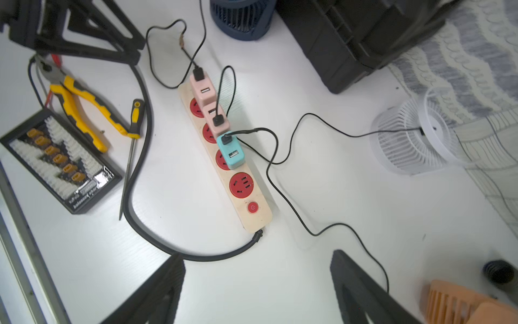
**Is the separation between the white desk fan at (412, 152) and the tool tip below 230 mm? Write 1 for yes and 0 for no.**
0

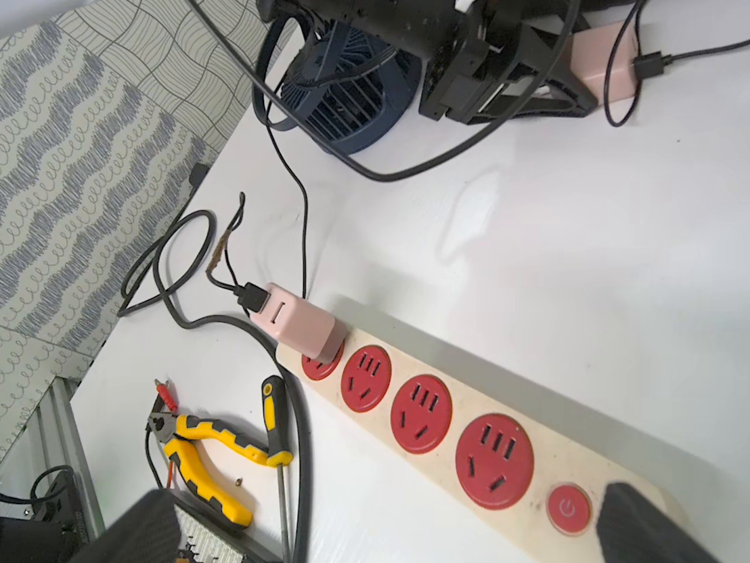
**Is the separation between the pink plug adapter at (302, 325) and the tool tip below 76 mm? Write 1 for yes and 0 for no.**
0

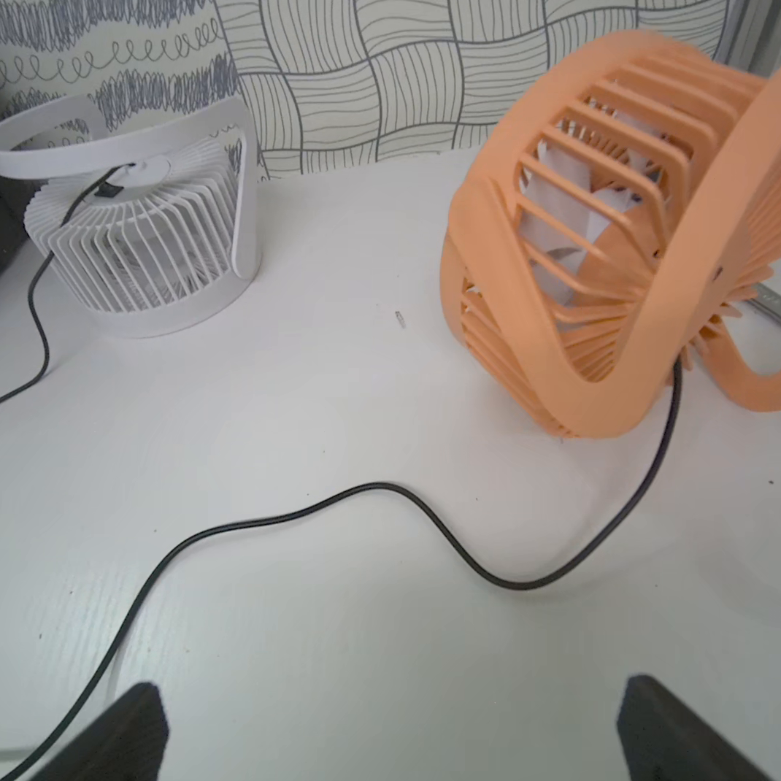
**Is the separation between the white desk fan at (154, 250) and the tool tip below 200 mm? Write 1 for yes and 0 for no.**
0

